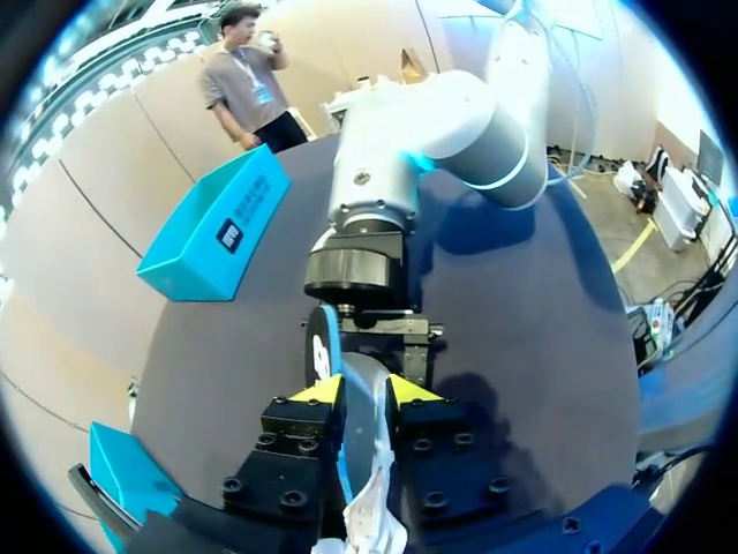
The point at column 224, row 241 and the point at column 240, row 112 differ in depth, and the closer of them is the point at column 224, row 241.
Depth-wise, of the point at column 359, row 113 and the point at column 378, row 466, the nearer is the point at column 378, row 466.
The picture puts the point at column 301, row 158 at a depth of 27.5 inches.
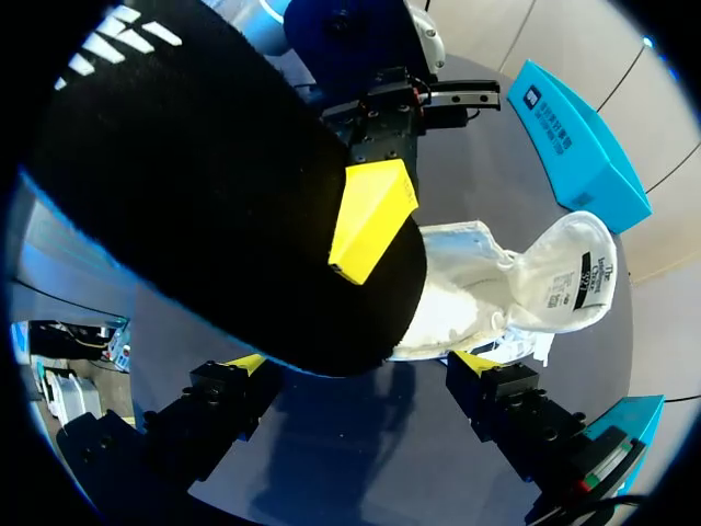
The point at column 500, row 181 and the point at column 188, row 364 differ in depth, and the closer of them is the point at column 188, row 364.
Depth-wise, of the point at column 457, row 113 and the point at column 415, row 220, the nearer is the point at column 457, row 113.
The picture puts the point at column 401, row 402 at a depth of 7.7 inches.
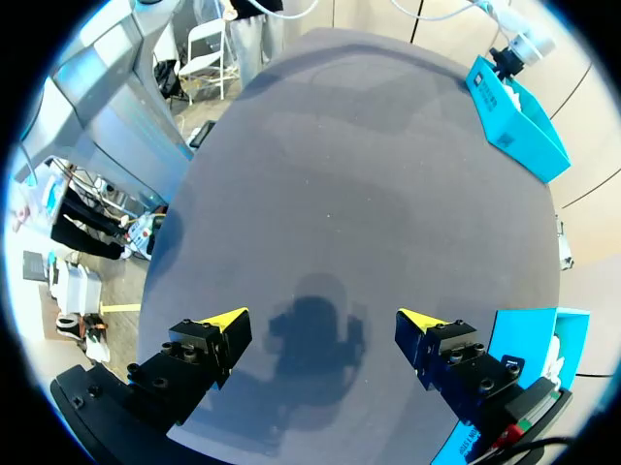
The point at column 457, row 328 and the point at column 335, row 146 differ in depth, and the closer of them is the point at column 457, row 328.
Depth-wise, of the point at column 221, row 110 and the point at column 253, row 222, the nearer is the point at column 253, row 222.
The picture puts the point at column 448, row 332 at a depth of 2.6 inches.
